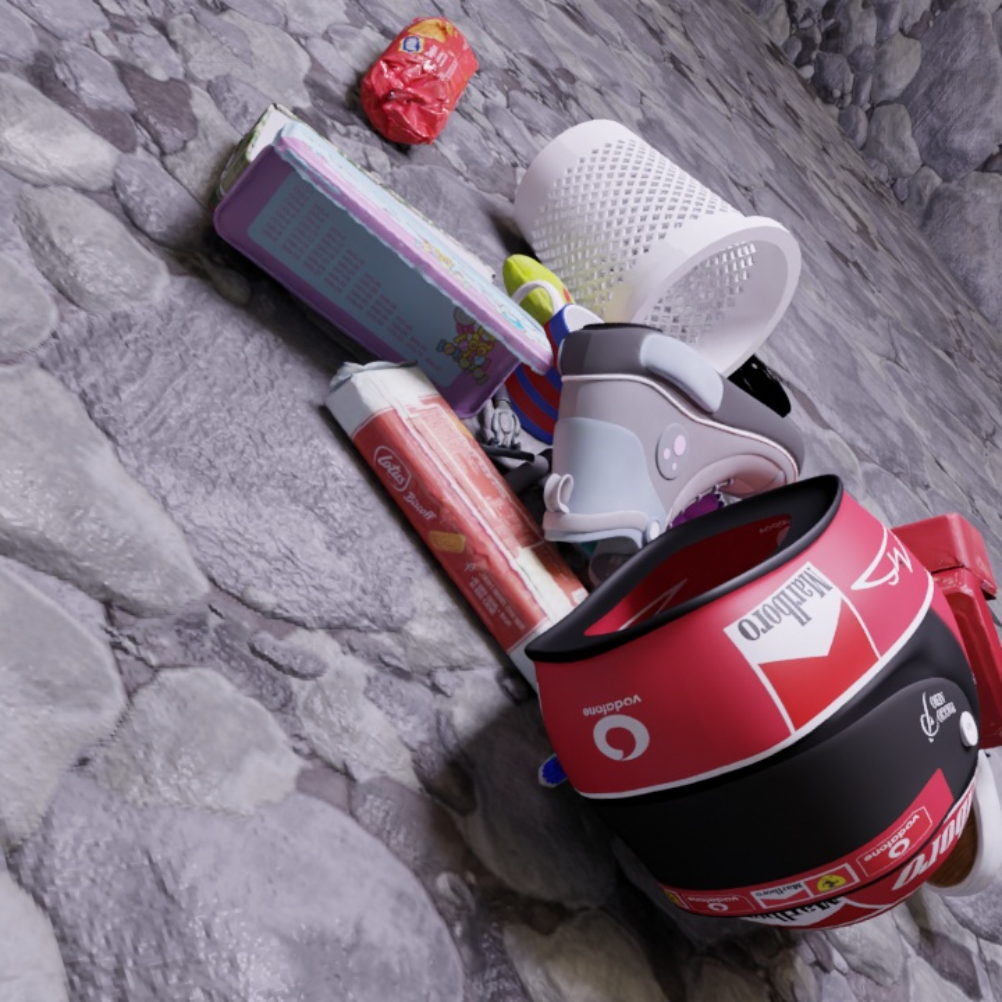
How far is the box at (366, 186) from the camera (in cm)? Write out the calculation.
Edges: (215, 186), (495, 272)
Physical size ≈ 20.2 cm
Size in pixels = √((495 - 215)² + (272 - 186)²) = 293 px
Focal length ≈ 1280 px
Distance = focal length · physical size / size in pixels = 1280 · 20.2 / 293 = 88.2 cm
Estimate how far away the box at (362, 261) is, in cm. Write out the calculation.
Edges: (246, 135), (547, 368)
Physical size ≈ 23.5 cm
Size in pixels = √((547 - 246)² + (368 - 135)²) = 381 px
Distance = focal length · physical size / size in pixels = 1280 · 23.5 / 381 = 79.0 cm
